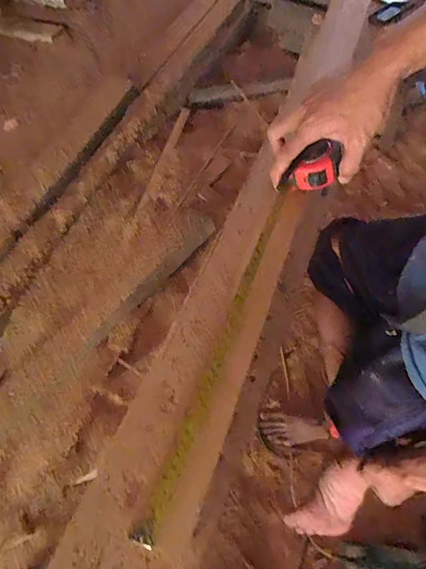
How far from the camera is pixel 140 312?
118.9 centimetres

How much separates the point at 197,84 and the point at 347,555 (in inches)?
71.53

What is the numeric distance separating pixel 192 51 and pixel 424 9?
178.6 cm

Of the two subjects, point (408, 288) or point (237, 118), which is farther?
point (237, 118)

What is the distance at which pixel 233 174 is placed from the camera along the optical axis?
1.586 metres

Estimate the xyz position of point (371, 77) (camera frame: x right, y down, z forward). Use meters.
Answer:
(0.158, -0.206, 0.386)

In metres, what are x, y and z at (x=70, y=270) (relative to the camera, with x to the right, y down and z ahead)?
(-0.472, -0.045, 1.280)

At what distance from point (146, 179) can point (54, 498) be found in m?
1.147

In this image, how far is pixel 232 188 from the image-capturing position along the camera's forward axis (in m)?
1.554

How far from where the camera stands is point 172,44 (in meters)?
1.726

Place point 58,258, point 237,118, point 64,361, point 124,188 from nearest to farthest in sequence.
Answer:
point 64,361 < point 58,258 < point 124,188 < point 237,118

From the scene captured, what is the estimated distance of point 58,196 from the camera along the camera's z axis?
1327mm

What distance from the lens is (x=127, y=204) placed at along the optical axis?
1.457 m

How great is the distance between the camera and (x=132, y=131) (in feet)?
5.117

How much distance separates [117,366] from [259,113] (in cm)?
133.5

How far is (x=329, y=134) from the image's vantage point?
418 millimetres

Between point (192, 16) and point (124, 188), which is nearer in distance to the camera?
point (124, 188)

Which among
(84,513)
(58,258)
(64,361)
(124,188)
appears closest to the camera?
(84,513)

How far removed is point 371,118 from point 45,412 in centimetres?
100.9

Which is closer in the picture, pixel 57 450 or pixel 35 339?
pixel 57 450

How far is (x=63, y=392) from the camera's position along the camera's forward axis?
1059mm

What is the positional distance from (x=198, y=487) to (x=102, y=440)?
79.2 centimetres

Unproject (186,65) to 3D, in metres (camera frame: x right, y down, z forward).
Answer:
(-0.119, -0.968, 1.712)
